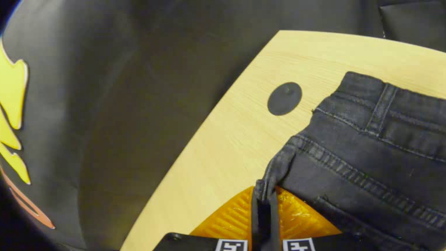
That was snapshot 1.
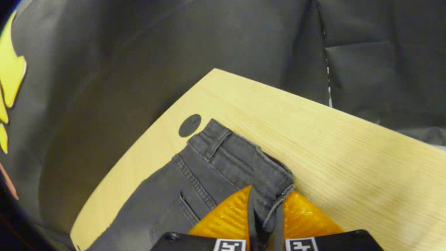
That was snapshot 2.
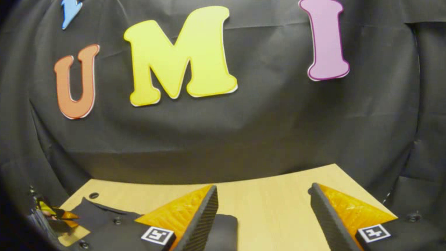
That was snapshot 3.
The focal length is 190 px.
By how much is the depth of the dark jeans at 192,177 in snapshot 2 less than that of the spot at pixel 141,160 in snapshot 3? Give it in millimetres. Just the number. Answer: 406
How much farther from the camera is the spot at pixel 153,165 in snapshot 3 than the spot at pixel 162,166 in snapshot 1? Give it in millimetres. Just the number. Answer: 241
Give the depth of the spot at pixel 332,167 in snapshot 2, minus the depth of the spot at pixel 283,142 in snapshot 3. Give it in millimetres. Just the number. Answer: -450
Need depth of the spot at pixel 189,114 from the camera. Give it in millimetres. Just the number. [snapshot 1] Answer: 369
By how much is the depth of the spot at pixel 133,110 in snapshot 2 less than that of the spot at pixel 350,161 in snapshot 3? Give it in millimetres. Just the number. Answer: 191
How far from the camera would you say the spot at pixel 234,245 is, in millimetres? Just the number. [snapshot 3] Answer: 359
